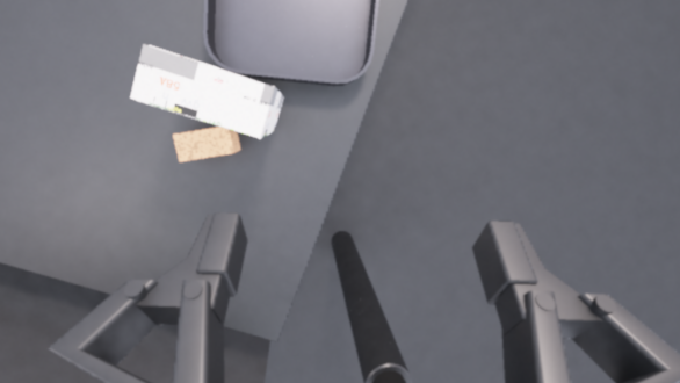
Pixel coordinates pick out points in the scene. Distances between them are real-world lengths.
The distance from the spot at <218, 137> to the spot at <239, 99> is 160 millimetres.
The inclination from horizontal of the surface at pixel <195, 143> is 0°.
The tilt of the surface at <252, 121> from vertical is 90°.
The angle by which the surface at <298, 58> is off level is 0°.
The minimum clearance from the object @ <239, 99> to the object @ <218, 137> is 8 millimetres.
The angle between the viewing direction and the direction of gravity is 14°.
